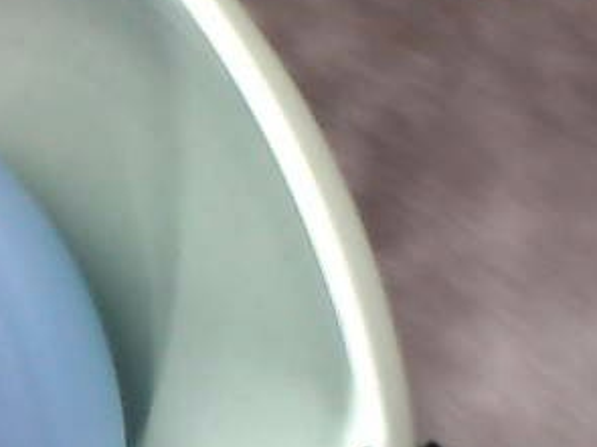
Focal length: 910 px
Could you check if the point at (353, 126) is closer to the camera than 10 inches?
Yes.
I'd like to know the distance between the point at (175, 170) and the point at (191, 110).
The distance is about 0.4 inches.
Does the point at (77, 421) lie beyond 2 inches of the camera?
Yes.
